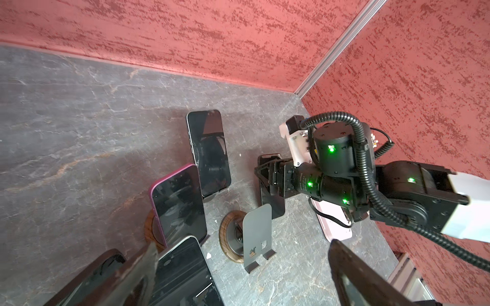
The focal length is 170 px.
Of the white-edged phone at (185, 272) and the dark phone at (278, 206), is the dark phone at (278, 206) the one that isn't nearer the camera?
[a] yes
[b] no
[a]
Assuming they are the same real size, which would fill more of this camera's frame, the dark phone at (278, 206) or the white-edged phone at (185, 272)?
[a] the white-edged phone
[b] the dark phone
[a]
